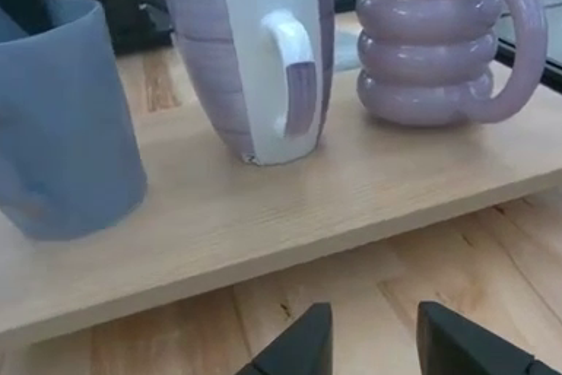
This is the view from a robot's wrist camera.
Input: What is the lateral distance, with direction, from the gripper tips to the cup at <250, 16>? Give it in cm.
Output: left by 4.6
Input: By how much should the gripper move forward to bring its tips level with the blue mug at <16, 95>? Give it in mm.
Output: 101
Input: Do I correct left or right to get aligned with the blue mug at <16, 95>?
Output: left
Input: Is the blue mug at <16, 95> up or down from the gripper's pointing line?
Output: up
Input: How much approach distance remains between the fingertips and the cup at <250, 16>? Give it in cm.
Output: 14.1
